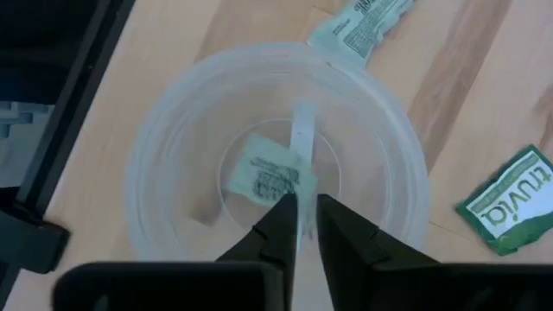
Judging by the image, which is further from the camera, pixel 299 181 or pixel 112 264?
pixel 299 181

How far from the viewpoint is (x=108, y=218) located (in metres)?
0.155

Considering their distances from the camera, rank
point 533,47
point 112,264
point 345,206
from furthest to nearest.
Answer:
point 533,47
point 345,206
point 112,264

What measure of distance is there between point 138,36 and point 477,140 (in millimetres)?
191

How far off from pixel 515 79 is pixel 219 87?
154 millimetres

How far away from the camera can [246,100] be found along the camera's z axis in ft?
0.492

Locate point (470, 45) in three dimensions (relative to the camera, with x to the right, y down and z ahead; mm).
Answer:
(100, -58, 144)

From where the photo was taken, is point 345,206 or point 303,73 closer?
point 345,206

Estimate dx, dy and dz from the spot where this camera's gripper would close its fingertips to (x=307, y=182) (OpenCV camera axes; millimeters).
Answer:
(5, -5, 37)

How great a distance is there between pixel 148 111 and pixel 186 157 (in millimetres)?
35

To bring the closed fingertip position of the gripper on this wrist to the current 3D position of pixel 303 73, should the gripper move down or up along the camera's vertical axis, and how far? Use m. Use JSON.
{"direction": "up", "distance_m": 0.063}

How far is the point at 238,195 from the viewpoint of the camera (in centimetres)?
15.0

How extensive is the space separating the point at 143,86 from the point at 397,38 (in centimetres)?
14.0

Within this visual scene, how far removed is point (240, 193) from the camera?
5.88 inches

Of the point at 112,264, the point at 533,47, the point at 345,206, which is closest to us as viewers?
the point at 112,264

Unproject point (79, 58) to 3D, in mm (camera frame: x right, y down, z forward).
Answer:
(-111, -56, 155)

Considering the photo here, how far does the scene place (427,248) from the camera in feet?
0.479

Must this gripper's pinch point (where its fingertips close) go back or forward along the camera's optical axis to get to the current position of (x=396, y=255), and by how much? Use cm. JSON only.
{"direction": "back", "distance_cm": 4.9}

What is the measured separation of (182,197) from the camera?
0.152 meters

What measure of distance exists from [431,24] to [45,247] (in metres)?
0.241

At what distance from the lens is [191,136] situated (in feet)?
0.484

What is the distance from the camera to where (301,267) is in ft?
0.491

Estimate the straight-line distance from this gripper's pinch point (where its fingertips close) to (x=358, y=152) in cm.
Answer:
5.4

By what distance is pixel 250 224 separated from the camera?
0.150 metres

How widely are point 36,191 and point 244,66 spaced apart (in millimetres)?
140

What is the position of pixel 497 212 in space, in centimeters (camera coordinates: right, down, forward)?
(11.2, 2.8, 14.1)

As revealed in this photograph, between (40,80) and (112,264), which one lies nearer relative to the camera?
(112,264)
